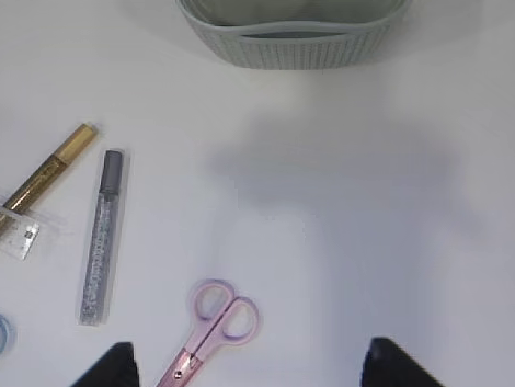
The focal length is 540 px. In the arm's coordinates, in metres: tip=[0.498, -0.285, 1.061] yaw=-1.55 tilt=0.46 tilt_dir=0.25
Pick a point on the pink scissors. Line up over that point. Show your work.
Pink scissors: at (202, 353)
Going straight down, the gripper lands at: (280, 285)
Gap right in the picture ≈ -0.056 m
Gap up in the picture ≈ -0.049 m
Picture right, in the arm's axes = (cos(yaw), sin(yaw)) = (cos(-1.55), sin(-1.55)) = (0.021, -1.000)
Picture up, in the arm's axes = (-sin(yaw), cos(yaw)) = (1.000, 0.021)
Move = gap right · picture right + gap up · picture up = -0.056 · (0.021, -1.000) + (-0.049) · (1.000, 0.021) = (-0.050, 0.055) m
Target = tip + move = (0.498, -0.285) + (-0.050, 0.055) = (0.448, -0.230) m
Length of the move = √((-0.050)² + 0.055²) = 0.074 m
Lined up to begin with (within 0.02 m)? 0.074 ≥ 0.02, so no
